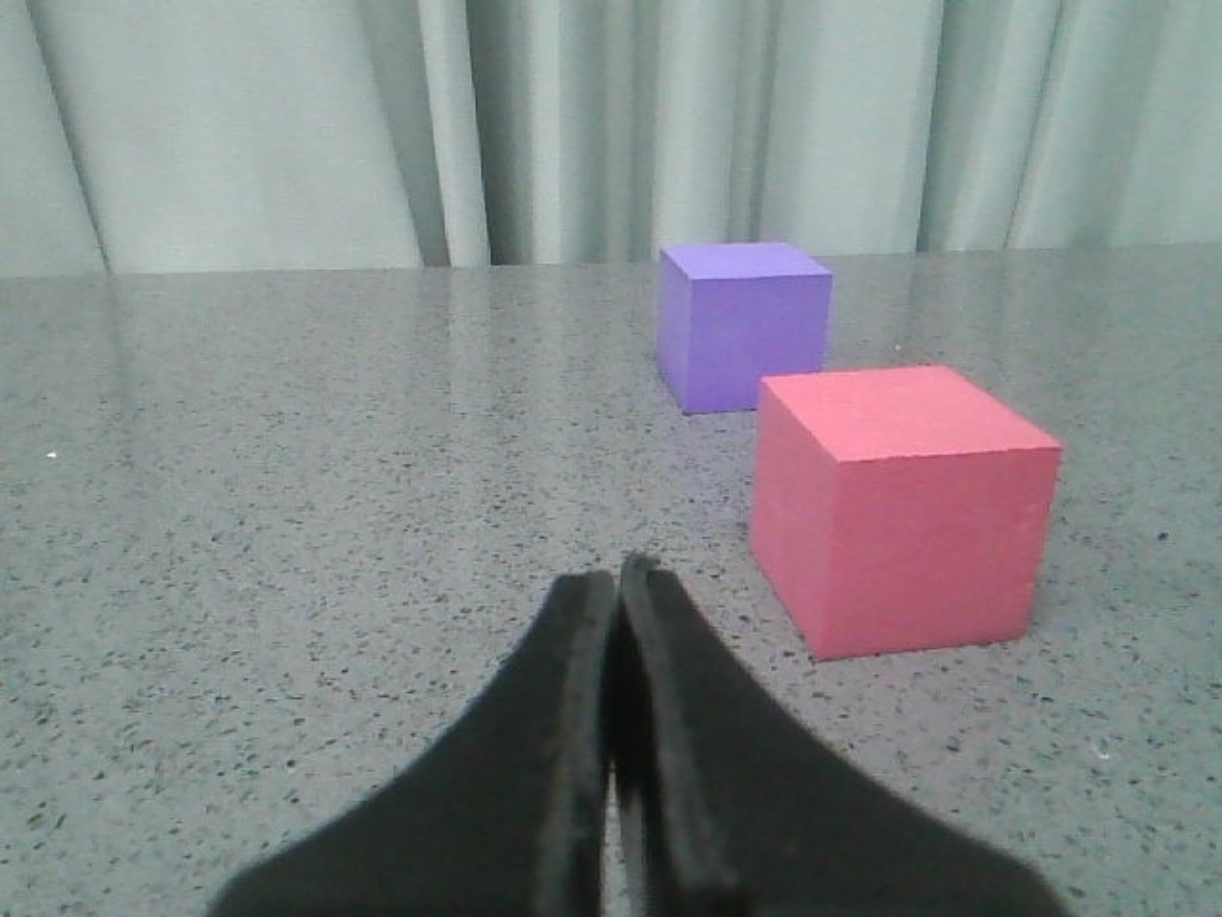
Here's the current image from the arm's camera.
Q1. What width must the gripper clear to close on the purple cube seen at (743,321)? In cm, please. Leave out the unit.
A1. 8.0

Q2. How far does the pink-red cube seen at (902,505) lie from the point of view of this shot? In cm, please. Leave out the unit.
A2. 23.5

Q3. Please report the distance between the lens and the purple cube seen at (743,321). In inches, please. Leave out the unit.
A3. 15.3

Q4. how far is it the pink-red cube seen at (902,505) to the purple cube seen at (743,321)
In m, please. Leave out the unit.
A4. 0.167

